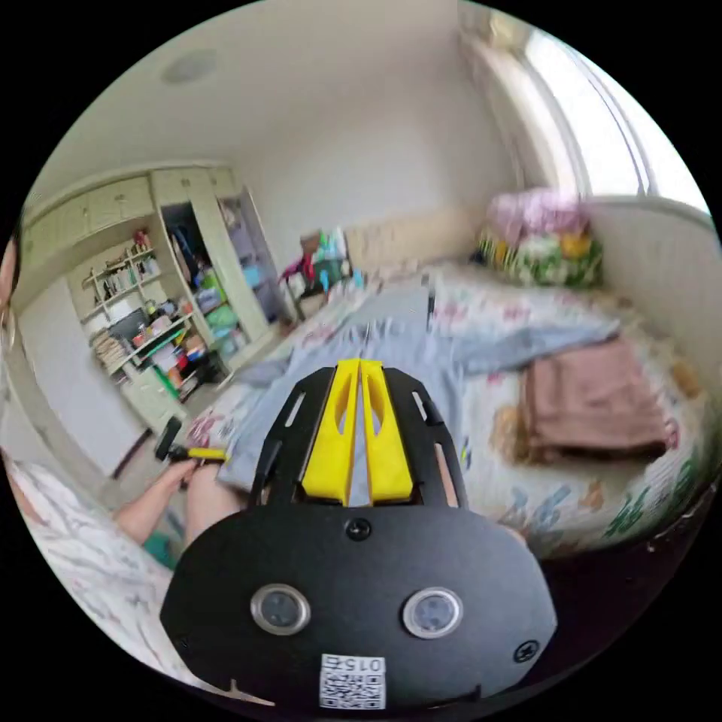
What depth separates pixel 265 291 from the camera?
3215 mm

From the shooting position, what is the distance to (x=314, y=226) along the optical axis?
252.5 cm

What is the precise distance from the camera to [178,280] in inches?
78.69

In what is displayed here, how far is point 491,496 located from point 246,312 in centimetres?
340.7

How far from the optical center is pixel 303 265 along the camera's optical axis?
255.6cm

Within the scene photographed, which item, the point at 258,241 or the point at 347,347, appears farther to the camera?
the point at 258,241

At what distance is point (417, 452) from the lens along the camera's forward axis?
0.070 metres

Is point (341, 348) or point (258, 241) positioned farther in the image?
point (258, 241)

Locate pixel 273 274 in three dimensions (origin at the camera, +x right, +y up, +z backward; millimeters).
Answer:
(-1424, 1507, -3065)

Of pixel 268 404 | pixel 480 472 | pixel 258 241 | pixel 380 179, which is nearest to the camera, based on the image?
pixel 480 472

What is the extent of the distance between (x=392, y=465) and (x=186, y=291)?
10.412 feet

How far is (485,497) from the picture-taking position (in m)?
0.331

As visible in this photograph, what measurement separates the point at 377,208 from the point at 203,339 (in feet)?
9.208

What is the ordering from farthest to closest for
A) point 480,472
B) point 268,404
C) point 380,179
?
point 380,179 > point 268,404 > point 480,472

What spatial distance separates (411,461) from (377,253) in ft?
9.357

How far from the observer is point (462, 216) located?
6.345 feet

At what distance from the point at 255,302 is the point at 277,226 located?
48.41 inches

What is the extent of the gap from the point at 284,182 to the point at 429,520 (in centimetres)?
363.6

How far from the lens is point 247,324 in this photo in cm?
290.4

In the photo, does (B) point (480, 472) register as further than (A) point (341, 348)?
No

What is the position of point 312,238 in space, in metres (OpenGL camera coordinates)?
(-0.675, 1.777, -2.545)

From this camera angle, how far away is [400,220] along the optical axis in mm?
2179

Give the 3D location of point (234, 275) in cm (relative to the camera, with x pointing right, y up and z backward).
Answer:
(-186.7, 136.0, -262.1)
